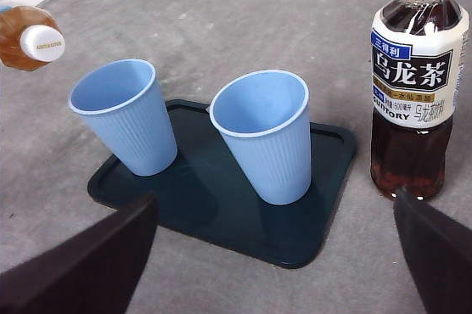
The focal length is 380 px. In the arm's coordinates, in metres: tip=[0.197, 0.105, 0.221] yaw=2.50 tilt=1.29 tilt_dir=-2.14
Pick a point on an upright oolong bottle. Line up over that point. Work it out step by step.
Upright oolong bottle: at (418, 80)
Where the gripper would land: below the image
Error right in the image ≈ 0.078 m
Error up in the image ≈ 0.122 m
Image right, in the arm's axes = (cos(yaw), sin(yaw)) = (cos(2.50), sin(2.50)) = (-0.801, 0.598)
Image up, in the arm's axes = (-sin(yaw), cos(yaw)) = (-0.598, -0.801)
Move = error right × image right + error up × image up = 0.078 × (-0.801, 0.598) + 0.122 × (-0.598, -0.801) = (-0.135, -0.051) m
Goal = tip + move = (0.197, 0.105) + (-0.135, -0.051) = (0.062, 0.054) m
Length of the move = √((-0.135)² + (-0.051)²) = 0.144 m
Lined up to begin with (within 0.02 m)? 0.144 ≥ 0.02, so no
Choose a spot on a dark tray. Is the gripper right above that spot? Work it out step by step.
Dark tray: at (328, 188)
Where the gripper would land: below the image
Error right in the image ≈ 0.007 m
Error up in the image ≈ 0.158 m
Image right, in the arm's axes = (cos(yaw), sin(yaw)) = (cos(2.50), sin(2.50)) = (-0.801, 0.598)
Image up, in the arm's axes = (-sin(yaw), cos(yaw)) = (-0.598, -0.801)
Move = error right × image right + error up × image up = 0.007 × (-0.801, 0.598) + 0.158 × (-0.598, -0.801) = (-0.100, -0.122) m
Goal = tip + move = (0.197, 0.105) + (-0.100, -0.122) = (0.097, -0.017) m
Length of the move = √((-0.100)² + (-0.122)²) = 0.158 m
Lined up (within 0.02 m)? 0.158 ≥ 0.02, so no
